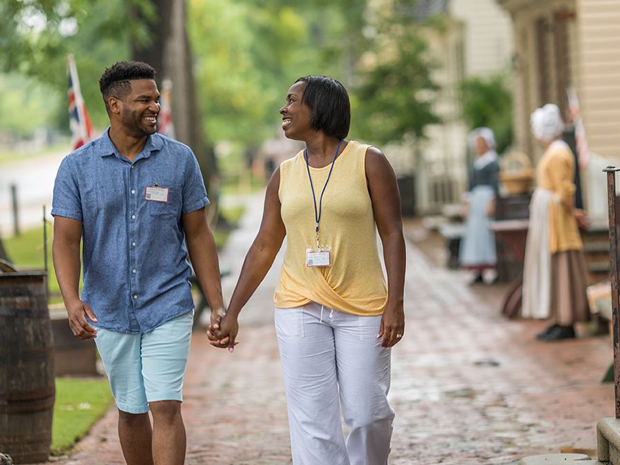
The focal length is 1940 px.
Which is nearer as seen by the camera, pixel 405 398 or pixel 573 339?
pixel 405 398

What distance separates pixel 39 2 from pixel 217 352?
15.3ft

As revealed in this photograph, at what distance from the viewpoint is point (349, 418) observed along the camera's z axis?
27.4ft

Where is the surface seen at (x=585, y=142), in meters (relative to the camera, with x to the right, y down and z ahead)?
(4.06, -1.33, 28.61)

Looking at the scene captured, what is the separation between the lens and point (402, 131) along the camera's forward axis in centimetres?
5007

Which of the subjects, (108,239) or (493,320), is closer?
(108,239)

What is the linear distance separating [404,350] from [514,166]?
18529mm

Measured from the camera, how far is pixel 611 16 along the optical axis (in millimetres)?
30912

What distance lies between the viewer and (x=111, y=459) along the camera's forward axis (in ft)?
37.1

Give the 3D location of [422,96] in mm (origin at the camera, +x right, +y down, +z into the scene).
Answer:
(3135, -3799, 54139)

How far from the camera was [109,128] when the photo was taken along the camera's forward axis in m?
8.93

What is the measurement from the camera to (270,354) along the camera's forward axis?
19248mm

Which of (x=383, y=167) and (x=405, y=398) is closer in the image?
(x=383, y=167)

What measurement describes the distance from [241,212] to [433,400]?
1840 inches

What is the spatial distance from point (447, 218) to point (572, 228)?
89.1 feet

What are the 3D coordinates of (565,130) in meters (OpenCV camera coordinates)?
(3.20, -1.28, 24.31)

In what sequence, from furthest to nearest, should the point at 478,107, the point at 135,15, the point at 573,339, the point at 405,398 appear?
1. the point at 478,107
2. the point at 135,15
3. the point at 573,339
4. the point at 405,398

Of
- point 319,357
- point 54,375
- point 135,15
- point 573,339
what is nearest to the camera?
point 319,357

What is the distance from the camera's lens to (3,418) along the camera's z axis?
10.4 meters

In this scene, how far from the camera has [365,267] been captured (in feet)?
27.4

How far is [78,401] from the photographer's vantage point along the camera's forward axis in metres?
14.6

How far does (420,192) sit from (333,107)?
4645 centimetres

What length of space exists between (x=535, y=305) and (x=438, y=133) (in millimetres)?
41723
